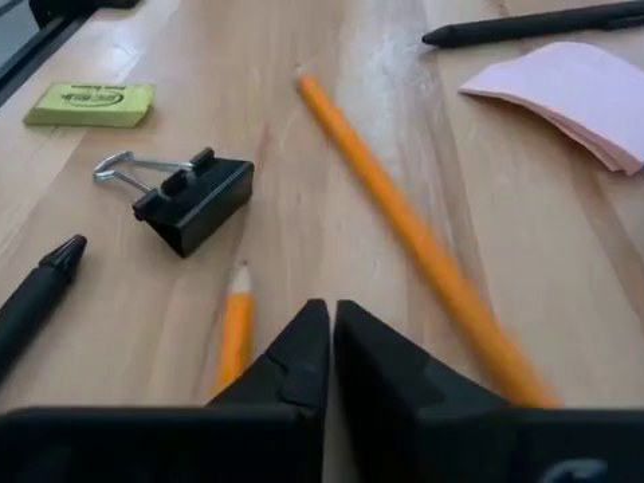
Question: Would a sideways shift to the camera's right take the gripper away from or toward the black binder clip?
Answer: Away from.

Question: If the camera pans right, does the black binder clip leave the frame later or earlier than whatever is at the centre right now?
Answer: Earlier.

